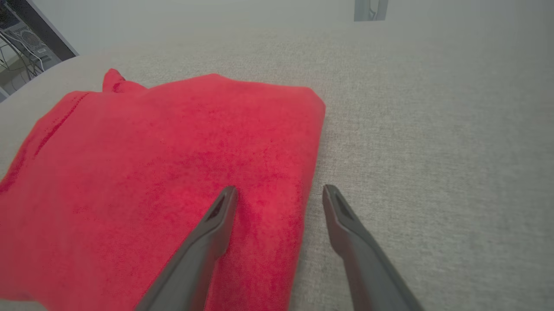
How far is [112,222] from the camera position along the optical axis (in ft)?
0.362

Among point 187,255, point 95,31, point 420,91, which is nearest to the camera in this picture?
point 187,255

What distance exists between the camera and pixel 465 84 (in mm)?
150

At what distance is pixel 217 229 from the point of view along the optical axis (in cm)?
7.9

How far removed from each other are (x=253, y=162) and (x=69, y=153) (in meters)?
0.126

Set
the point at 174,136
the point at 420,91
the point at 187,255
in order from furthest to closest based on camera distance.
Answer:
the point at 420,91 → the point at 174,136 → the point at 187,255

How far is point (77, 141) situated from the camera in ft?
0.454

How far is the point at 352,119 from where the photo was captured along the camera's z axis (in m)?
0.148

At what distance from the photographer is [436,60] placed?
0.567 ft

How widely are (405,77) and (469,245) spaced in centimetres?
13.1

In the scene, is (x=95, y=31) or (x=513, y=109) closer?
(x=513, y=109)

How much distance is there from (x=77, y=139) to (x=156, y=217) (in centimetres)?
8.9

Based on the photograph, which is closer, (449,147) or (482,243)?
(482,243)

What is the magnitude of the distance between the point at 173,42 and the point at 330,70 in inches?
10.97

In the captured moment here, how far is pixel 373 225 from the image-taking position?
0.351 ft

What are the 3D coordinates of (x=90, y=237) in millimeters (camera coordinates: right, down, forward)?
(-98, 34, 109)

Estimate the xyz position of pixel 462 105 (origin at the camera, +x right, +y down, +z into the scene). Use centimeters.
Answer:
(12.5, -4.5, 13.9)

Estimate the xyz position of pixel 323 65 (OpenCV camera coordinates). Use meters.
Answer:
(0.043, -0.099, 0.196)

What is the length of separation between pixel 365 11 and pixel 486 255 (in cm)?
58.1

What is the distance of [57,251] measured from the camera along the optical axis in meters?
0.110

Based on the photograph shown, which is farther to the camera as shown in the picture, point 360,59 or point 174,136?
point 360,59

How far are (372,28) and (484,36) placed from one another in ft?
0.340

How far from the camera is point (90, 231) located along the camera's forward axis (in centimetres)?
11.0
